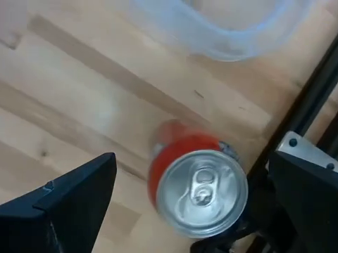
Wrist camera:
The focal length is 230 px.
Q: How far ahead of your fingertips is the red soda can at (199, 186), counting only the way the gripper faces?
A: 0.017 metres
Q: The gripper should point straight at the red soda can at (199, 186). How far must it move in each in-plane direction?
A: Right: 0.002 metres; down: 0.024 metres
